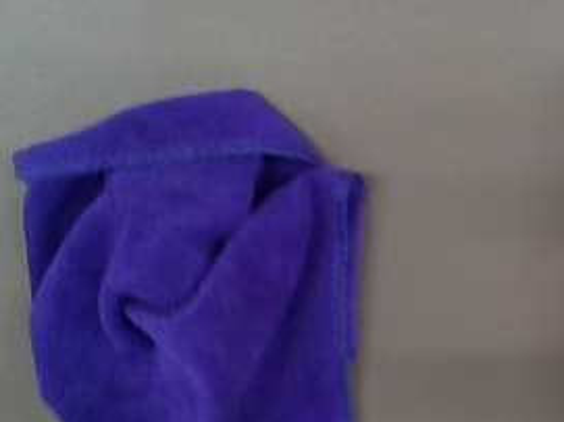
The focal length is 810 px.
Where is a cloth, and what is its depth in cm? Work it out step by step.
Pixel: (194, 233)
Endpoints: (31, 319), (355, 334)
Size in pixels = √((355 − 31)² + (334 − 319)²) = 324 px
Actual size ≈ 13.5 cm
Distance = focal length × actual size ÷ size in pixels = 810 × 13.5 ÷ 324 = 33.8 cm
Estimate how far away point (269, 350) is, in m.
0.343
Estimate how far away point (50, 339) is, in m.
0.334
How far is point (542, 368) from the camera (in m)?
0.366
